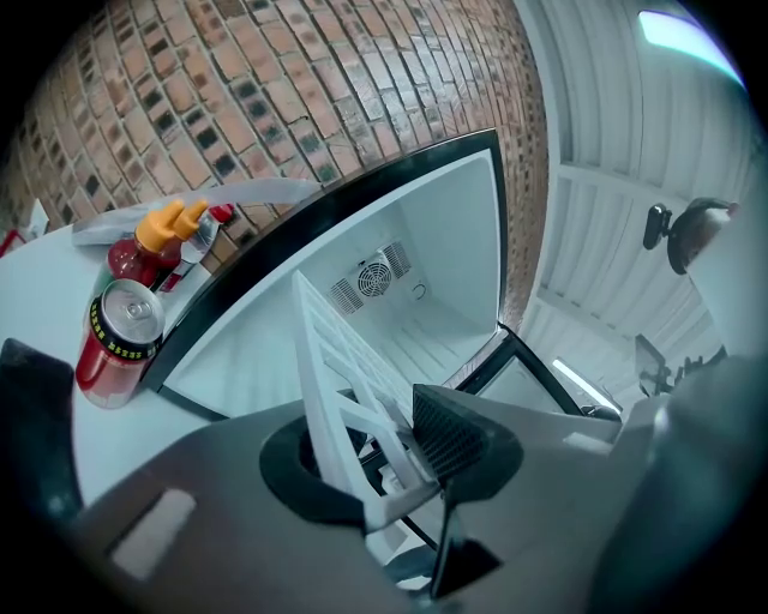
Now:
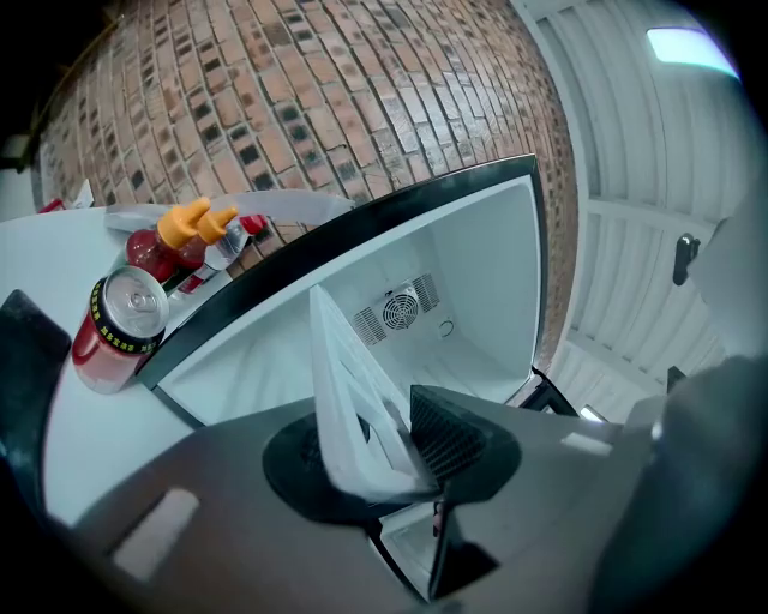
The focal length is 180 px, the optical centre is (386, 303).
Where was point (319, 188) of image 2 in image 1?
[283, 164]
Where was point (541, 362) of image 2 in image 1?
[513, 318]
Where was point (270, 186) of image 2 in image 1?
[232, 168]
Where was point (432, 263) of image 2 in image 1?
[402, 231]
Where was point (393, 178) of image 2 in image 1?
[358, 146]
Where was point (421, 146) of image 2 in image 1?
[387, 113]
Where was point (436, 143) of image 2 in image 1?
[402, 109]
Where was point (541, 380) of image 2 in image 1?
[507, 334]
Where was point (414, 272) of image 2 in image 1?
[384, 241]
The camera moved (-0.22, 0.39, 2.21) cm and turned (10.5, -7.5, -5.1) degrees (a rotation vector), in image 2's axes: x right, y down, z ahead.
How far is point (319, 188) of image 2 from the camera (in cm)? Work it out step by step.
In image 1: (283, 164)
Lens distortion: too large to triangulate
Depth by eye ≈ 35.9 cm
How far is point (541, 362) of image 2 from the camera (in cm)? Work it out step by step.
In image 1: (513, 318)
Lens distortion: too large to triangulate
Depth by eye ≈ 147.9 cm
